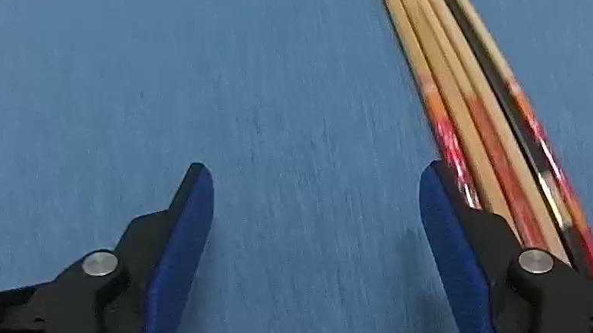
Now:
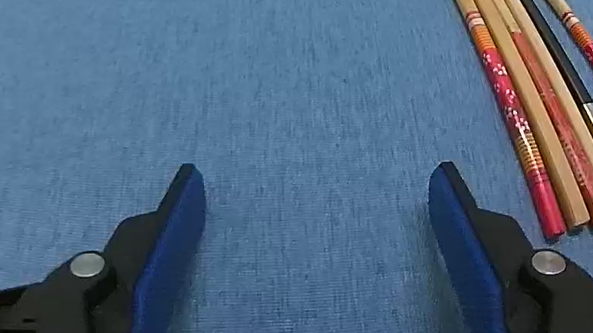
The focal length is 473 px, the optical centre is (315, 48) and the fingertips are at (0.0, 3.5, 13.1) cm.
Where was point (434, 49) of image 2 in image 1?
[386, 116]
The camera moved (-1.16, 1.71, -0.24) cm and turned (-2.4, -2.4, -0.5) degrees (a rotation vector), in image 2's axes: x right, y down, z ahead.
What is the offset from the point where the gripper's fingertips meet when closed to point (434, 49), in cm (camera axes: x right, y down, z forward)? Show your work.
Match in image 1: (386, 116)
Lens distortion: small
Without the rotation = (386, 116) rotated by (2.4, 2.4, 0.5) degrees = (405, 97)
Shift in y = 97 − 49 = 48 px
Pixels from centre = 97 − 48 = 49 px
Depth = (focal length × move down − pixels from centre × move ahead) ÷ shift = (473 × 1.71 − 49 × (-0.24)) ÷ 48 = (808.83 − (-11.76)) ÷ 48 = 820.59 ÷ 48 = 17.1 cm
Right of the camera = (x − centre x) × depth ÷ focal length = (434 − 315) × 17.1 ÷ 473 = 4.3 cm
Down from the camera = (y − centre y) × depth ÷ focal length = (49 − 48) × 17.1 ÷ 473 = 0.0 cm
From the fingertips = (right, down, depth) − fingertips = (4.3, 0.0, 17.1) − (0.0, 3.5, 13.1) = (4.3, -3.5, 4.0) cm
Between the fingers? no
